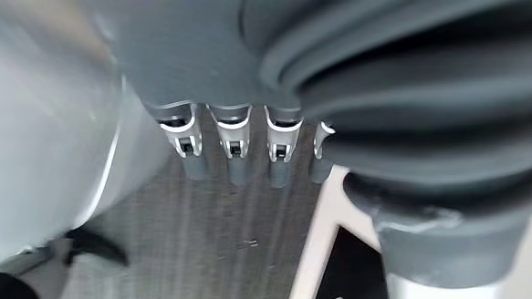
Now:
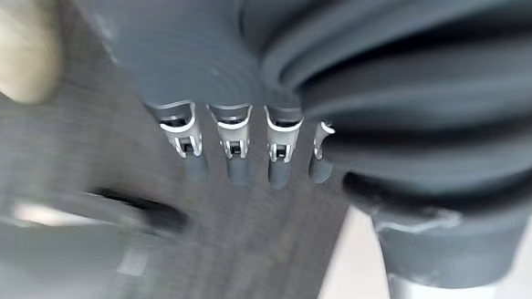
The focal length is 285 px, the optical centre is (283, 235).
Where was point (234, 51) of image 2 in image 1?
on the gripper
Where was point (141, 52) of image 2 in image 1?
on the gripper
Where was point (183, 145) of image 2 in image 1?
on the gripper
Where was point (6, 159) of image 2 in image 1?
out of view
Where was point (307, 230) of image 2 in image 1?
hidden
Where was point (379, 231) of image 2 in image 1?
on the gripper
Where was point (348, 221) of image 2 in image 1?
hidden
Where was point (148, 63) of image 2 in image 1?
on the gripper
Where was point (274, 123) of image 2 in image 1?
on the gripper
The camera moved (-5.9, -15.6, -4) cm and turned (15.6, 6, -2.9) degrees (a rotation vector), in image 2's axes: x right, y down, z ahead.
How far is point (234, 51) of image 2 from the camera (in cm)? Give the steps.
In image 1: it moves with the camera, so can't triangulate
Depth ≈ 6.4 cm
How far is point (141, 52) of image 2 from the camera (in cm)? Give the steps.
In image 1: it moves with the camera, so can't triangulate
Depth ≈ 7.0 cm
